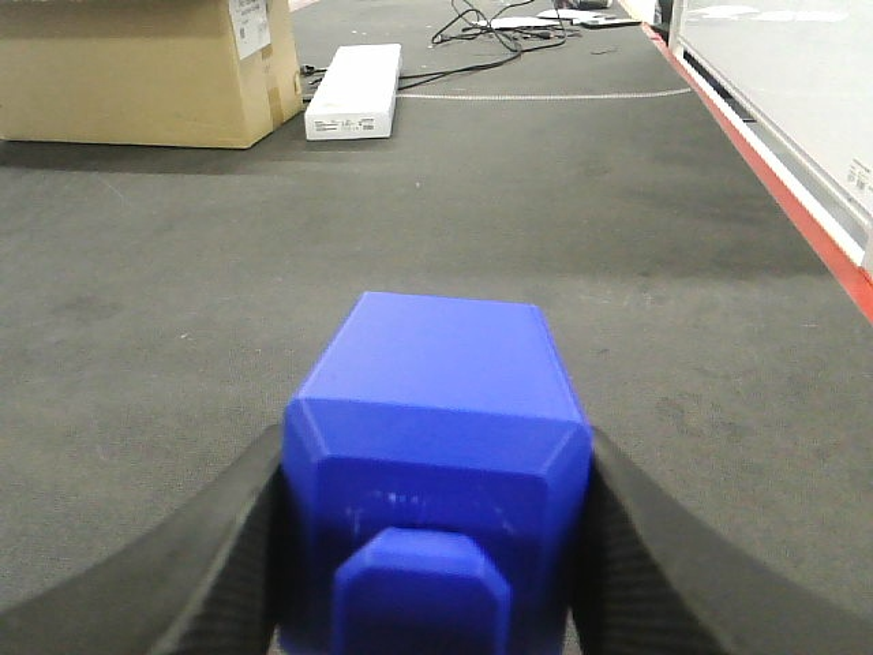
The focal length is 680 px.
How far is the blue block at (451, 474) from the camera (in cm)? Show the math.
Actual span ~ 4.5 cm
Edges: (284, 473), (587, 475)
Span in the image = sqrt((587 - 284)**2 + (475 - 473)**2) = 303 px
Distance = focal length * actual span / span in the image = 680 * 4.5 / 303 = 10.1 cm
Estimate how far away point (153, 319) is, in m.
0.65
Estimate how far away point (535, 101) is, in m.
1.29
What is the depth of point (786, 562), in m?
0.39
